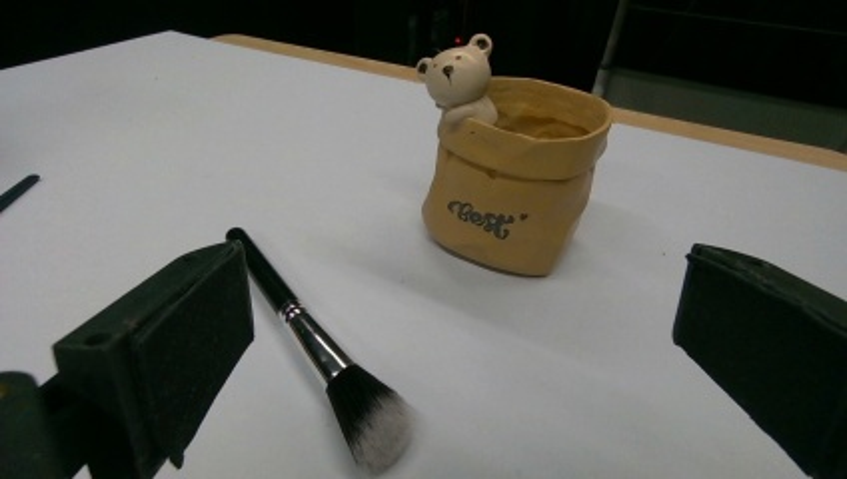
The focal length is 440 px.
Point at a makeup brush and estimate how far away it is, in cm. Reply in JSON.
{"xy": [372, 410], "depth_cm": 14.6}
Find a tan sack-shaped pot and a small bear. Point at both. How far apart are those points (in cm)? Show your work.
Tan sack-shaped pot: pixel (506, 198), depth ≈ 19.1 cm
Small bear: pixel (454, 74), depth ≈ 17.6 cm
Gap across the image ≈ 5.4 cm
Depth gap = 19.1 - 17.6 = 1.5 cm
Distance = sqrt(gap across the image^2 + depth gap^2) = sqrt(5.4^2 + 1.5^2) = 5.6 cm
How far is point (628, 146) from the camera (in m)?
0.343
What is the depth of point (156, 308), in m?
0.061
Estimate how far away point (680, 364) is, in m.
0.180
